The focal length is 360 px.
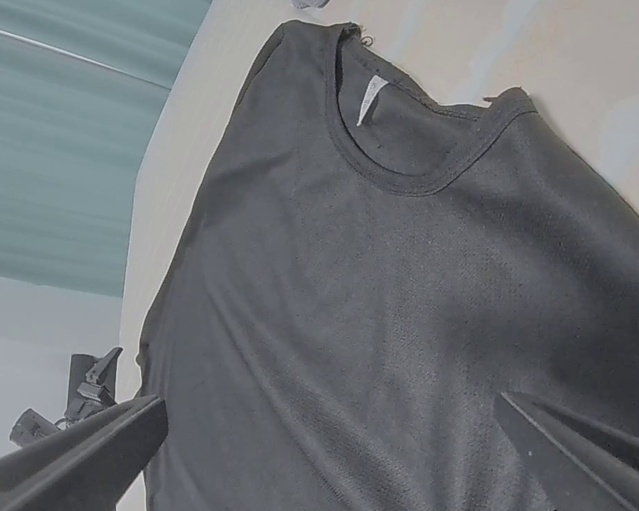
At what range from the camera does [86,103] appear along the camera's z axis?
139.5 centimetres

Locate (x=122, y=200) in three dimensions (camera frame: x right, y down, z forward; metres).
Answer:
(-1.106, -0.294, 1.870)

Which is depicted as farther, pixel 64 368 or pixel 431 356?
pixel 64 368

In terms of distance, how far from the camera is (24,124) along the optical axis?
1362 mm

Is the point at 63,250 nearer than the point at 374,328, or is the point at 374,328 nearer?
the point at 374,328

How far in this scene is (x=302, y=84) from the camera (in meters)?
0.276

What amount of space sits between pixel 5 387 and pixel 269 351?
2.526m

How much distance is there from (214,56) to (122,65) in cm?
98.1

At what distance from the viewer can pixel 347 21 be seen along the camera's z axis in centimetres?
26.0

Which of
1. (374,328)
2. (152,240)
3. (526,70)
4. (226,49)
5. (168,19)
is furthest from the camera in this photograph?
(168,19)

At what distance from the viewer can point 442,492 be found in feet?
0.418

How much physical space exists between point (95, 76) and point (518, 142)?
5.765 ft

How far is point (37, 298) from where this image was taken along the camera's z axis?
2.102m

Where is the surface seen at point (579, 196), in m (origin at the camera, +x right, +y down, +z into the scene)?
(0.086, -0.018, 0.103)

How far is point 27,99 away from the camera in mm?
1282

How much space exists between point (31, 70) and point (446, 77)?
1812 mm

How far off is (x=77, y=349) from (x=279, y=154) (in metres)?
2.543

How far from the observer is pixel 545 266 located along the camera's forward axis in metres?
0.113

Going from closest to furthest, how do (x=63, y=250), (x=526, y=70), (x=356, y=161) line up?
(x=526, y=70) < (x=356, y=161) < (x=63, y=250)

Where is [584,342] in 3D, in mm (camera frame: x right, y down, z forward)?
(83, 29, 98)

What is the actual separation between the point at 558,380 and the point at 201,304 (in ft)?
1.152

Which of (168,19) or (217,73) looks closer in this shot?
(217,73)

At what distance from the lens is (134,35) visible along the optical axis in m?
1.229
